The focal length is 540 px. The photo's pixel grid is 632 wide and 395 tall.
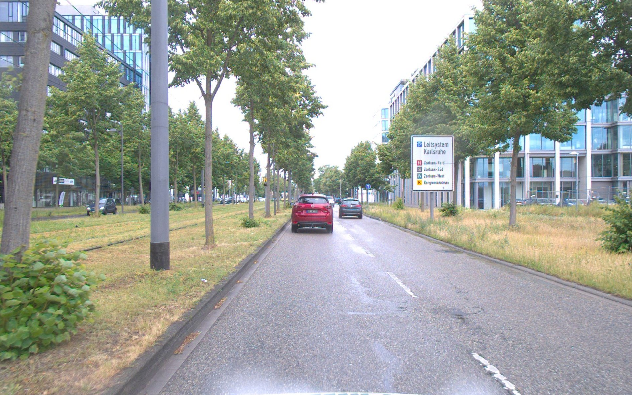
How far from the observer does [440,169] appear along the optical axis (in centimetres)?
2993

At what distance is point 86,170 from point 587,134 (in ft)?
201

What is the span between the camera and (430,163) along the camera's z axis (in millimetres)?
29905

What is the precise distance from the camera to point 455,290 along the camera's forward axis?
9.00 meters

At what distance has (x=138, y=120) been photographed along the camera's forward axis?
43.2 meters

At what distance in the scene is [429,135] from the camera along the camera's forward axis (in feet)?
98.4

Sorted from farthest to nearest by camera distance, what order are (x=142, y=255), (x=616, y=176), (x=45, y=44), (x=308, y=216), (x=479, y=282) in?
1. (x=616, y=176)
2. (x=308, y=216)
3. (x=142, y=255)
4. (x=479, y=282)
5. (x=45, y=44)

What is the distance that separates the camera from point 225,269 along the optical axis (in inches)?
382

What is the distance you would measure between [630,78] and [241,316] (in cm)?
1234

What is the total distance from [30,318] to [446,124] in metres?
31.7

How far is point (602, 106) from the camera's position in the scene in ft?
52.0

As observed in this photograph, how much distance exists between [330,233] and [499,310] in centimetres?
1565

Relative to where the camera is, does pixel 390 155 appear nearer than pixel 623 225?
No

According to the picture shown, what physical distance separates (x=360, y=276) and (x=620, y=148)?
7116 cm

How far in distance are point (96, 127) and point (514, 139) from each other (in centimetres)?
2480

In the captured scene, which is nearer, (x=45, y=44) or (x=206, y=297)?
(x=45, y=44)

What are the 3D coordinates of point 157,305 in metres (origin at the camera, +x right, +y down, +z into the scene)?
(-1.96, 1.27, 6.63)

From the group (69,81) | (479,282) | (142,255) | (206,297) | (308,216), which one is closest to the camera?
(206,297)

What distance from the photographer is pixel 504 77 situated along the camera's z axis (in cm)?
2301

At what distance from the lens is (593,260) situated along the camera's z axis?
11487mm

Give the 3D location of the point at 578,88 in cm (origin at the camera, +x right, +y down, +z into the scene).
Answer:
(756, -300, 1535)

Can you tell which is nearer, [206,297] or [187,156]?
[206,297]

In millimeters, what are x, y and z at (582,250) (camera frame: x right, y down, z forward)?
(7022, 1342, 14059)
